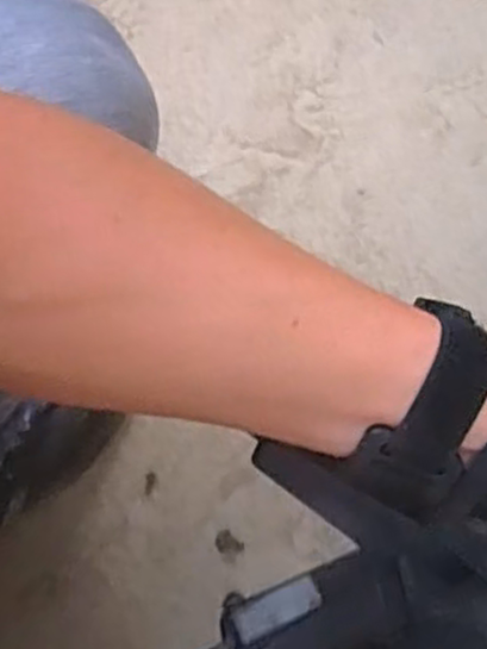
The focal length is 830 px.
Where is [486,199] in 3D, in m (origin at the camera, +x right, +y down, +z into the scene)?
(0.204, -0.104, 0.674)

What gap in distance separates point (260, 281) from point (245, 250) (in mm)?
10

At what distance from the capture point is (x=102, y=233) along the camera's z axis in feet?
0.76

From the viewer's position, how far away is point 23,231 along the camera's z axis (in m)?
0.22

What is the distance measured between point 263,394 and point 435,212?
456mm

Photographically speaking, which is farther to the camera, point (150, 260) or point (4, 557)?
point (4, 557)

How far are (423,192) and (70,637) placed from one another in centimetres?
41.4

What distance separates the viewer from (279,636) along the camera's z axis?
0.35m

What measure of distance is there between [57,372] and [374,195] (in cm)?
47.9

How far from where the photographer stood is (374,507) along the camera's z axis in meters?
0.33

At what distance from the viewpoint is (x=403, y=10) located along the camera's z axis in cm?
73.1

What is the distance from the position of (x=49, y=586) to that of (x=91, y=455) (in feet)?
0.30

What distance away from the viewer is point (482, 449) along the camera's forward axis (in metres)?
0.28

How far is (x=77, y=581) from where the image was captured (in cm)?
65.4

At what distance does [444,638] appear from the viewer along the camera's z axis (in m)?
0.37

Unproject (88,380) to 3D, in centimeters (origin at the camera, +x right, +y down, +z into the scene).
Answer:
(-4.3, 1.4, 25.2)

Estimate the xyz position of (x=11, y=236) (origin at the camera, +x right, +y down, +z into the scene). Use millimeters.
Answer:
(-58, -23, 220)

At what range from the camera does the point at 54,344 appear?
0.24 metres

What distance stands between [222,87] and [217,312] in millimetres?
532
